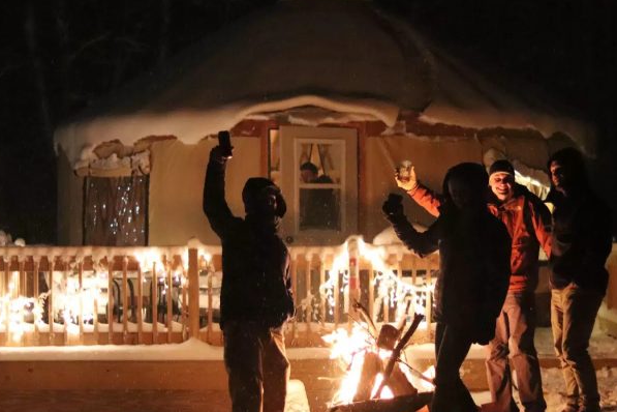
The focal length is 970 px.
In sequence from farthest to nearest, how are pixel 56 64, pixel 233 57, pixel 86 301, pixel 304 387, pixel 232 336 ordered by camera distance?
pixel 56 64 → pixel 233 57 → pixel 86 301 → pixel 304 387 → pixel 232 336

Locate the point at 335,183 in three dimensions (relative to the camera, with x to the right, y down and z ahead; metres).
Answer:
(0.33, -0.27, 12.06)

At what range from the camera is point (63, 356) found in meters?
8.68

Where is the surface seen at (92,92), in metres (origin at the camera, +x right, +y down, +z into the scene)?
(-6.03, -3.15, 27.43)

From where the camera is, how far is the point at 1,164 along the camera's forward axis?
92.2 feet

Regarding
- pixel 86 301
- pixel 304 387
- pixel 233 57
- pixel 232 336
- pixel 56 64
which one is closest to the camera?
pixel 232 336

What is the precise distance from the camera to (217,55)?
1242cm

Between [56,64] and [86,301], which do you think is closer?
[86,301]

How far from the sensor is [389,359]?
22.1 feet

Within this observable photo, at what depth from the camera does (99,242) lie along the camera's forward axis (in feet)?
43.2

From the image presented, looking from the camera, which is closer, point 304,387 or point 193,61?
point 304,387

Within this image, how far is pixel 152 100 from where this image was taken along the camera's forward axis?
1189 centimetres

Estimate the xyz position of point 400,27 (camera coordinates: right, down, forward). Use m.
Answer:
(1.23, -2.38, 13.06)

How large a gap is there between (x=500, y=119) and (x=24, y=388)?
6181mm

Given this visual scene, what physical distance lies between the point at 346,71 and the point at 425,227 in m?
2.10

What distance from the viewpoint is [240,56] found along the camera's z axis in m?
12.1

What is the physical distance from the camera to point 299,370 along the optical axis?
29.1 feet

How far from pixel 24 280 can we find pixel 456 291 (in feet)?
15.4

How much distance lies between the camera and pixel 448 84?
38.8ft

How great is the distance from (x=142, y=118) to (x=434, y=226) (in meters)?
6.27

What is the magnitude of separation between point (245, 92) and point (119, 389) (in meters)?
3.92

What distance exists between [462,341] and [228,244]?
157cm

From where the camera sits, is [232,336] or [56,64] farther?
[56,64]
